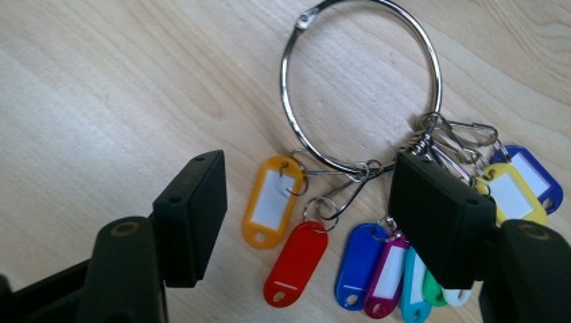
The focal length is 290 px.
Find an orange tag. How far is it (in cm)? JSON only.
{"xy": [270, 201], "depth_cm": 14.4}
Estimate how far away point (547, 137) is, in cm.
16.1
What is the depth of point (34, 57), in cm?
13.6
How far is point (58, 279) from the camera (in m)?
0.060
